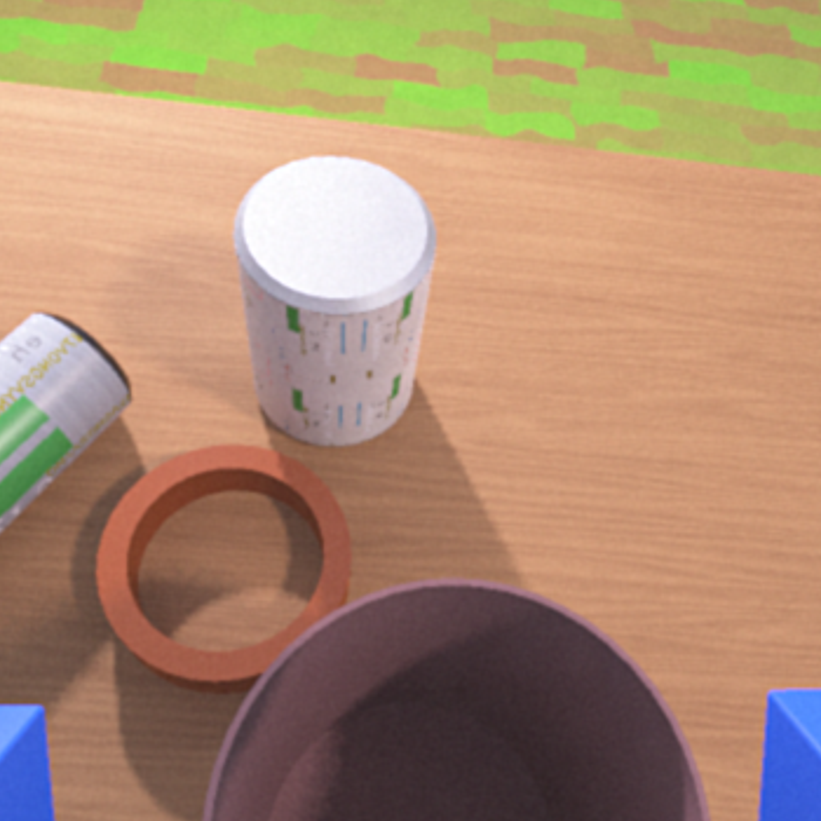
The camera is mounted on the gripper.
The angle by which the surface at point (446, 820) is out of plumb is 90°.
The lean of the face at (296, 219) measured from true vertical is 90°.
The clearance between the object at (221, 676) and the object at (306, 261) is 1.8 centimeters.
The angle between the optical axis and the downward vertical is 30°.
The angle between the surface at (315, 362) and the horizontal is 90°.
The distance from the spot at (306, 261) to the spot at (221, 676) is 15.4 centimeters.
